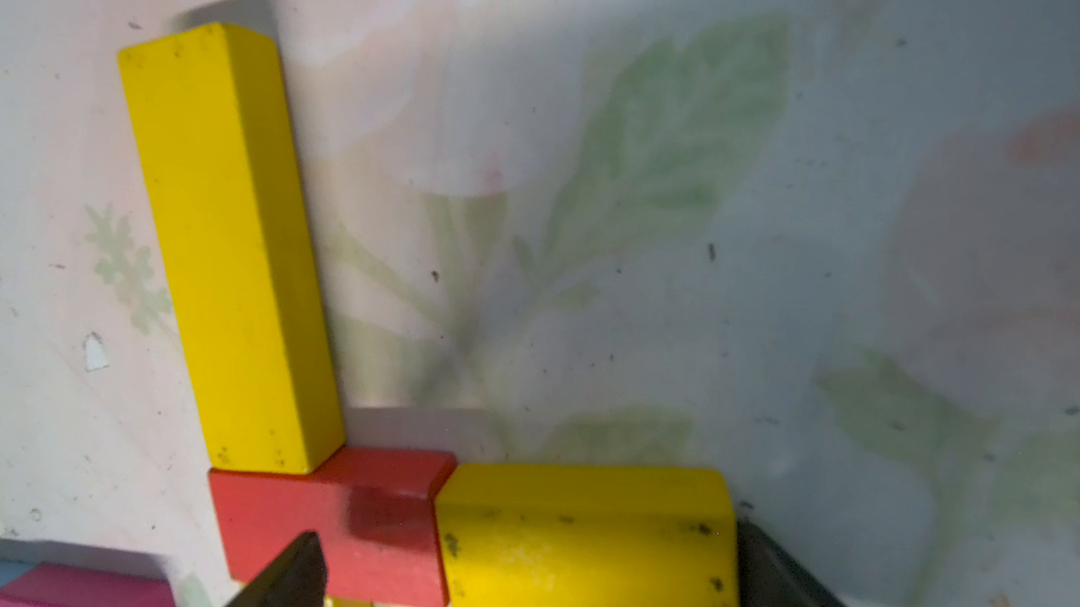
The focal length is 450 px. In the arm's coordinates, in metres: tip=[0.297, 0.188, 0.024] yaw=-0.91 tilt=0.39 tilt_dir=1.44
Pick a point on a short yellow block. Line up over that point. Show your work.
Short yellow block: pixel (590, 560)
Going straight down, the gripper lands at: (513, 541)
Offset right in the image ≈ 0.016 m
Offset up in the image ≈ 0.001 m
Image right, in the arm's axes = (cos(yaw), sin(yaw)) = (cos(-0.91), sin(-0.91)) = (0.614, -0.790)
Image up, in the arm's axes = (-sin(yaw), cos(yaw)) = (0.790, 0.614)
Move = offset right × image right + offset up × image up = 0.016 × (0.614, -0.790) + 0.001 × (0.790, 0.614) = (0.011, -0.012) m
Goal = tip + move = (0.297, 0.188) + (0.011, -0.012) = (0.308, 0.176) m
Length of the move = √(0.011² + (-0.012)²) = 0.016 m
Lined up before the move (within 0.02 m)? 0.016 < 0.02, so yes
